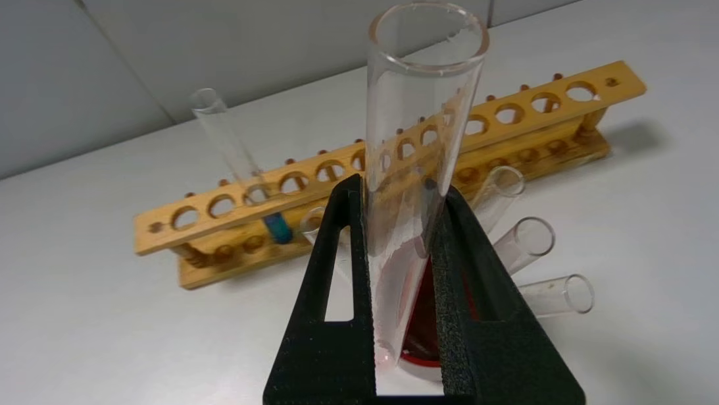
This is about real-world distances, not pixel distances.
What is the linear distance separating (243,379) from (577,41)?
503mm

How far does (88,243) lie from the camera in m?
0.447

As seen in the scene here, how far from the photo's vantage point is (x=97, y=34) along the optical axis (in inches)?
16.50

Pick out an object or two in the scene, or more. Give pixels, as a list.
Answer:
- wooden rack (535, 135)

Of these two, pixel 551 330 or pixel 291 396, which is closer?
pixel 291 396

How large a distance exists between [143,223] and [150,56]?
21.6cm

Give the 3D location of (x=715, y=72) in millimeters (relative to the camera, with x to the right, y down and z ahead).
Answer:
(369, -135, 437)

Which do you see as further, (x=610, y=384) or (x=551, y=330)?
(x=551, y=330)

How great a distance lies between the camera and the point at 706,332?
313 mm

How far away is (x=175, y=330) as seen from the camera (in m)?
0.380

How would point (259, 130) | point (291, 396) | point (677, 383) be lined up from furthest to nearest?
point (259, 130), point (677, 383), point (291, 396)

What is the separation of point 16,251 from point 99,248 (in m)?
0.103

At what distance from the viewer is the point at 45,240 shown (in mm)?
458

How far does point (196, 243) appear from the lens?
0.406 meters

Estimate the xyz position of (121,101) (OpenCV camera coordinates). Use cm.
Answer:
(-27.5, -11.6, 48.8)

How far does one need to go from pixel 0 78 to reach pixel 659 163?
2.130 feet

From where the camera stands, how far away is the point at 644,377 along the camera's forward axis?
0.305m

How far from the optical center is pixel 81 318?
0.402m
